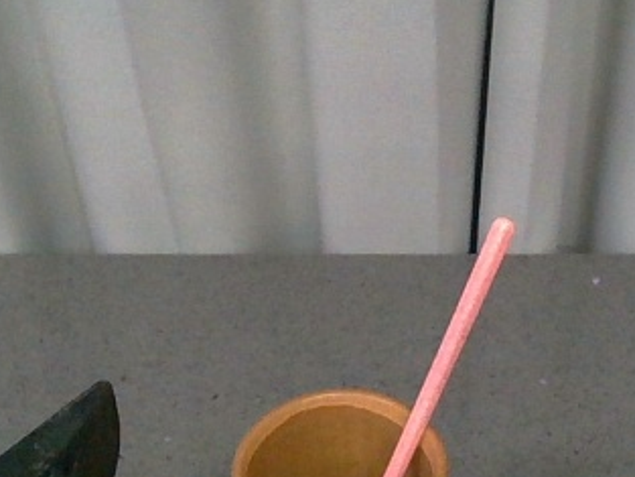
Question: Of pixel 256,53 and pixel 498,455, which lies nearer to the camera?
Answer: The closer one is pixel 498,455.

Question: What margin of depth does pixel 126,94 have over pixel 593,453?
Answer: Pixel 126,94 is 13.8 centimetres farther back.

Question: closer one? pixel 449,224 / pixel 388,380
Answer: The closer one is pixel 388,380.

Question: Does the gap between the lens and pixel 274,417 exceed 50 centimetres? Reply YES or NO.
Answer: NO

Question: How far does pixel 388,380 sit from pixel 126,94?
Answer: I'd say 28.5 centimetres.

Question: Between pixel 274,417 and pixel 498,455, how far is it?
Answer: That's roughly 19.6 centimetres.

